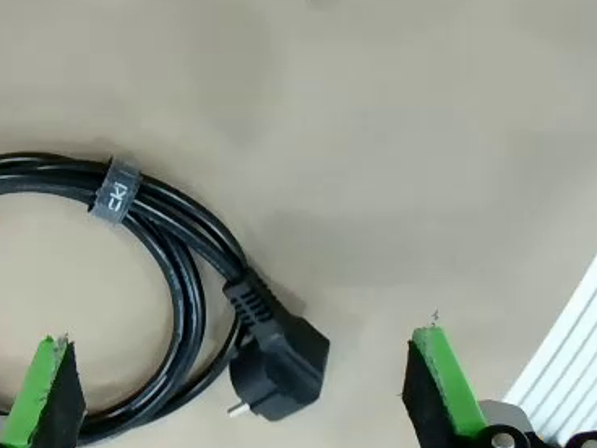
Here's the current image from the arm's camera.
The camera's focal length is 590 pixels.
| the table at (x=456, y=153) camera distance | 0.24 m |
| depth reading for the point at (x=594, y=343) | 0.54 m |
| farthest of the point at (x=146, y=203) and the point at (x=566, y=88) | the point at (x=566, y=88) |
